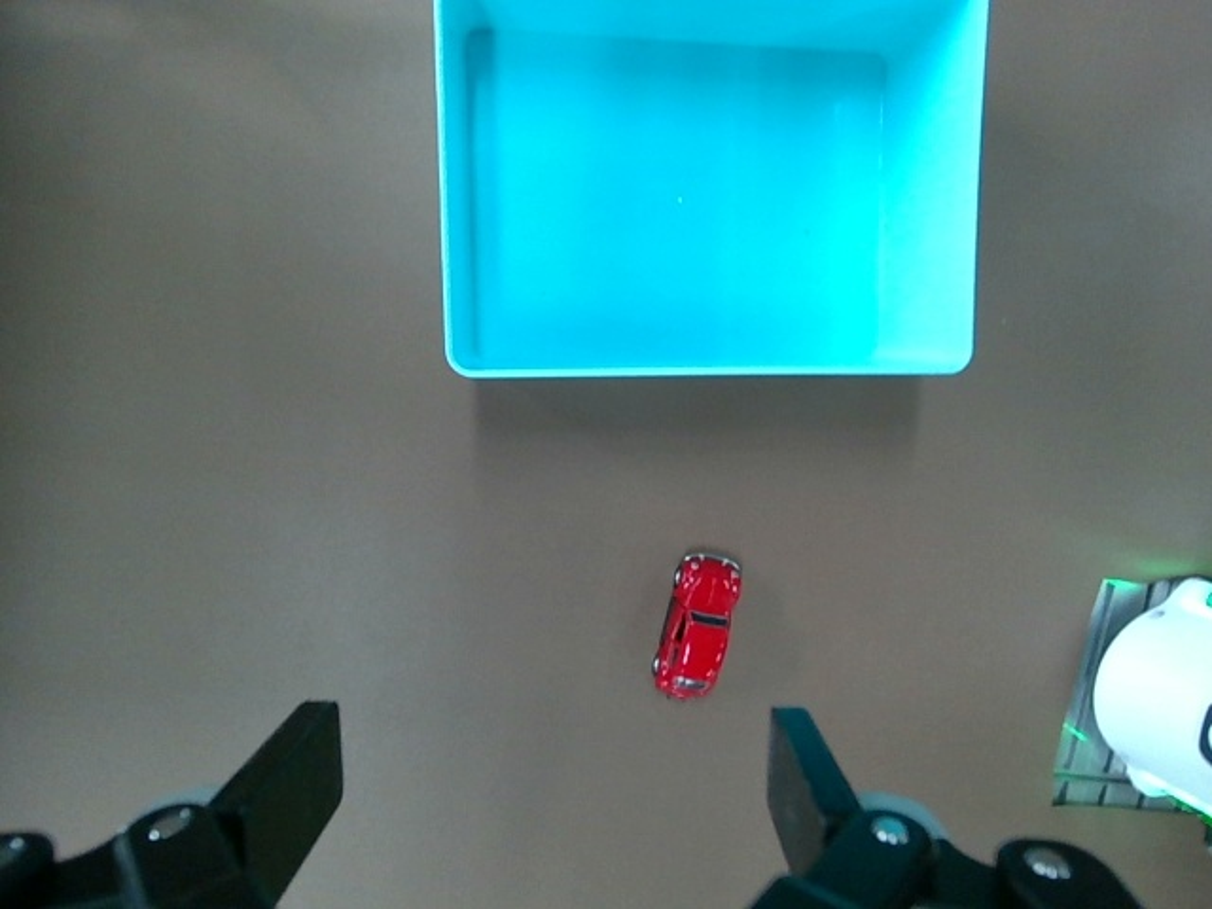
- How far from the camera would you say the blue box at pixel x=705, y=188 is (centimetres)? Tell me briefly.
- The blue box at pixel x=705, y=188 lies at roughly 50.7 cm from the camera.
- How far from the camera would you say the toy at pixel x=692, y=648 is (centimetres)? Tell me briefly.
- The toy at pixel x=692, y=648 lies at roughly 51.0 cm from the camera.
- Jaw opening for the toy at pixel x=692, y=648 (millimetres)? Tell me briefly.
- The true width of the toy at pixel x=692, y=648 is 45 mm.
